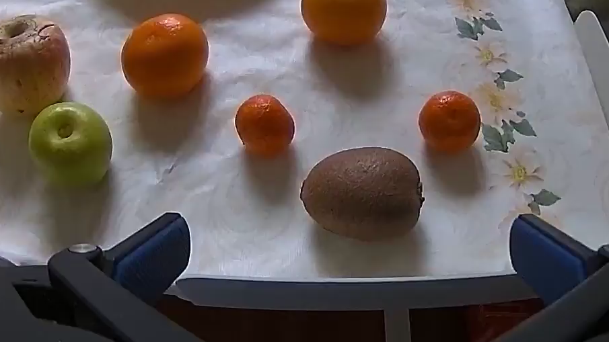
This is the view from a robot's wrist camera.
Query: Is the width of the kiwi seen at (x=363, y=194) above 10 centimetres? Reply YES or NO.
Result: NO
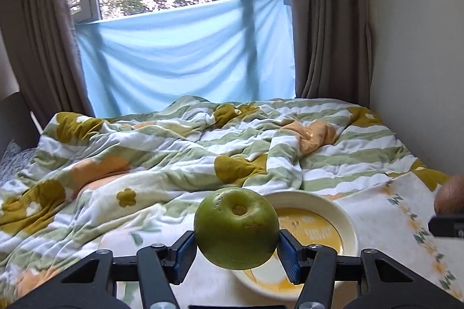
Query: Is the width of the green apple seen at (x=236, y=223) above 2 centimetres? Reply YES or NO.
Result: YES
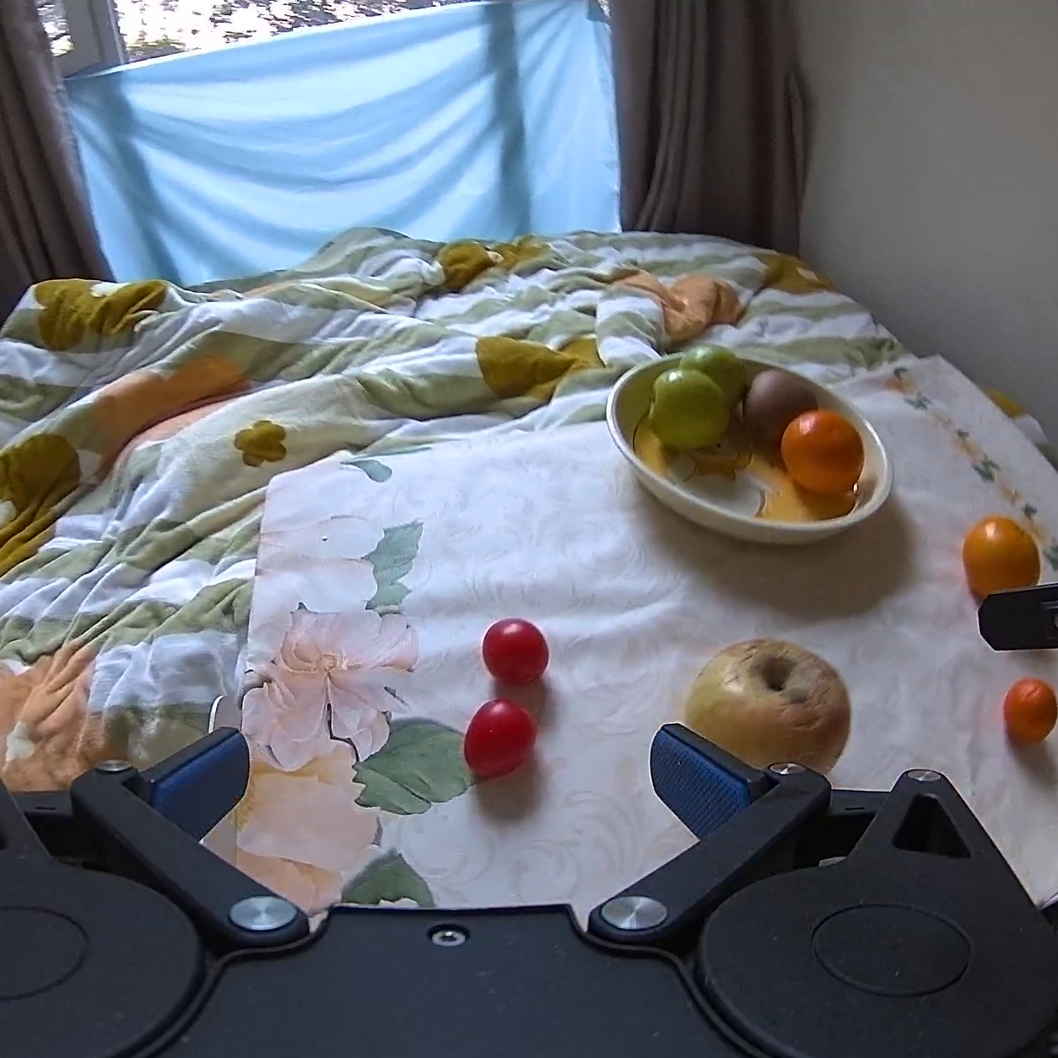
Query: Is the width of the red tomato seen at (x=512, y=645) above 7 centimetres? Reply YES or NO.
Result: NO
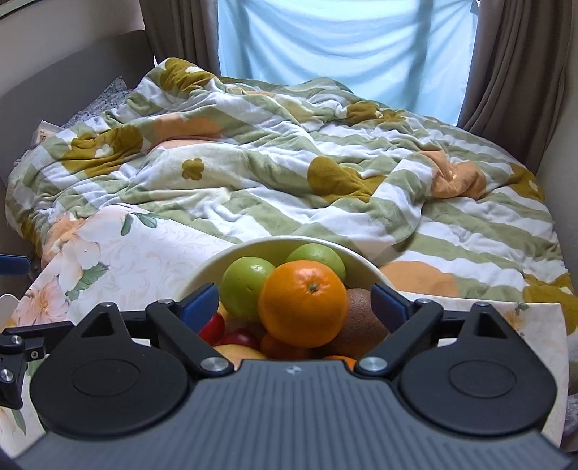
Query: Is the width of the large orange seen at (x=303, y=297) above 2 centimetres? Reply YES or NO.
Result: YES
